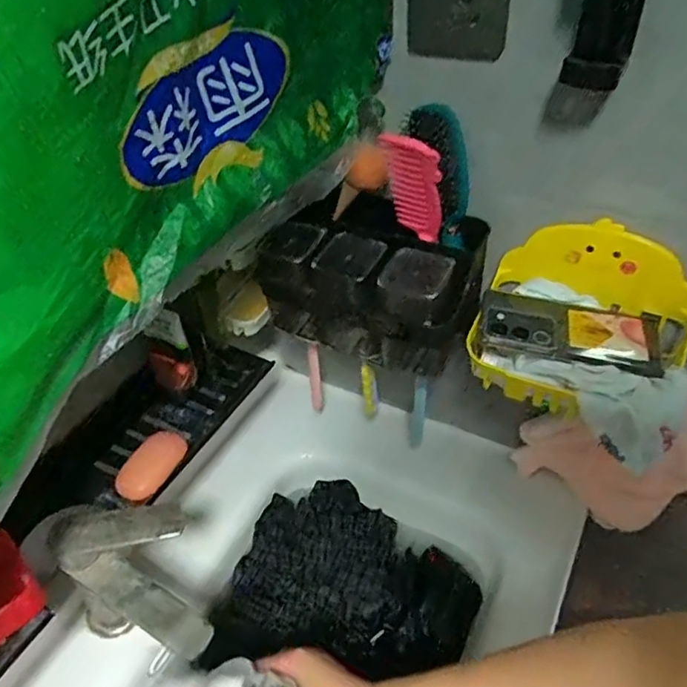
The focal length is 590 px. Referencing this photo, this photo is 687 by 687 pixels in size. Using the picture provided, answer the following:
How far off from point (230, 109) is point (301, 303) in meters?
0.223

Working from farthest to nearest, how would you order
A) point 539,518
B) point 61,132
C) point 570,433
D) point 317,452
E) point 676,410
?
point 317,452
point 539,518
point 570,433
point 676,410
point 61,132

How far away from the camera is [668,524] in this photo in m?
0.684

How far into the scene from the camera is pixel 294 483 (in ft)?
2.679

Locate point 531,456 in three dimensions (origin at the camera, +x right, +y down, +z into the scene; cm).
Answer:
(22.9, 13.8, 72.1)

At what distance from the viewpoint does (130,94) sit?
38.1 cm

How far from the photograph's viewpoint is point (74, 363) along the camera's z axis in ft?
1.311

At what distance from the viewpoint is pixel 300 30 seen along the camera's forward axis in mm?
481

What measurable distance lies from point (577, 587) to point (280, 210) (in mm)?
586

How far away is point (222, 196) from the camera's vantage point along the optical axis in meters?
0.476

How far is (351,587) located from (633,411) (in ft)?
1.233

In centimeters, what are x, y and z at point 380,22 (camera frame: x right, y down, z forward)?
(3.3, -28.0, 51.8)

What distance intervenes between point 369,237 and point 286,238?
8.5 cm

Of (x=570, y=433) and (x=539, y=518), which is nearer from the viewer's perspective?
(x=570, y=433)

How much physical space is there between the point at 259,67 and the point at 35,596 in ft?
1.584

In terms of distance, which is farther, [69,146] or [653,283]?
[653,283]

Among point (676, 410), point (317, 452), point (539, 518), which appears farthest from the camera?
point (317, 452)

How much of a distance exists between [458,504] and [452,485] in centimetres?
2.5

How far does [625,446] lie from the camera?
53.7 cm

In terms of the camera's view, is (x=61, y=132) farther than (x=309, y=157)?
No

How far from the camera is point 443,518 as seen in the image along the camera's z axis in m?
0.757

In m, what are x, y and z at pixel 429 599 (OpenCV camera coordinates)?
(0.100, 0.297, 0.686)

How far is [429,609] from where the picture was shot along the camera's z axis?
680 mm
